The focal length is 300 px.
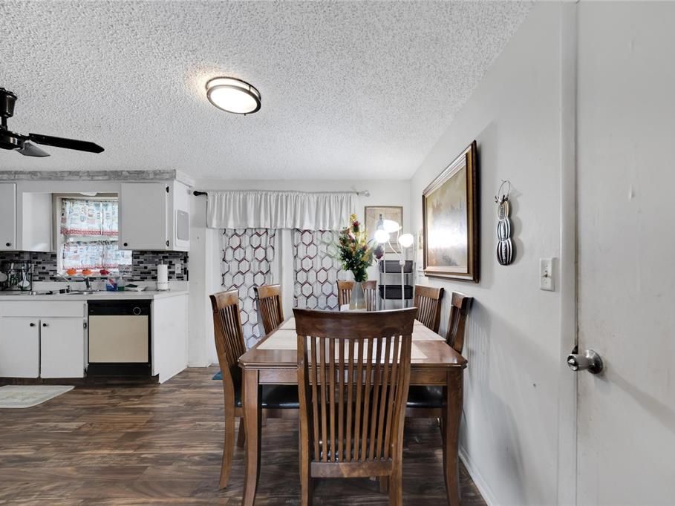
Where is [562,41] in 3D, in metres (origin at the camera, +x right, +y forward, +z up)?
(0.76, 0.99, 0.72)

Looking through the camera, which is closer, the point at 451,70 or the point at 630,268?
the point at 630,268

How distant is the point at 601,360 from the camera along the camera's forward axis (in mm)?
861

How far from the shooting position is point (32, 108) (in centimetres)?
214

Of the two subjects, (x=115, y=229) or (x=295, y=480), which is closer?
(x=295, y=480)

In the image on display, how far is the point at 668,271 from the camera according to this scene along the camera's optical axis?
674 millimetres

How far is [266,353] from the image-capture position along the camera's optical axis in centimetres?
156

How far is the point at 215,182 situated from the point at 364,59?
296cm

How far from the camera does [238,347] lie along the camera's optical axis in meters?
2.01

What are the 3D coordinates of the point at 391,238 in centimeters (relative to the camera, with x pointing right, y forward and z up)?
(69, 376, 18)

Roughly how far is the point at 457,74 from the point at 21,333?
15.0 ft

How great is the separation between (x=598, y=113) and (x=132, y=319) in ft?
12.7

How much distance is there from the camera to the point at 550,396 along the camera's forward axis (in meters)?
1.06

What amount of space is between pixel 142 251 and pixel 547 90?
4.28 m

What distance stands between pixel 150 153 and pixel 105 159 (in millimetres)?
584

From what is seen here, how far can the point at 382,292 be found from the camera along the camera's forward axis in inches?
142

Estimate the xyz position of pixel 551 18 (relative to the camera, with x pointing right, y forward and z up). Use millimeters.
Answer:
(784, 1074, 859)

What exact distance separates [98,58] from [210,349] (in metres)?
3.14

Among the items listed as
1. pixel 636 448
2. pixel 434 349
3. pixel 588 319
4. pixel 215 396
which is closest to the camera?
pixel 636 448

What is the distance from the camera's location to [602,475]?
2.79ft

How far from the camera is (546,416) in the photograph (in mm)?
1085

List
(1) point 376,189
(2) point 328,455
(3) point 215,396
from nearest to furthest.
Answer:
(2) point 328,455, (3) point 215,396, (1) point 376,189

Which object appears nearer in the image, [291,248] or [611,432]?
[611,432]
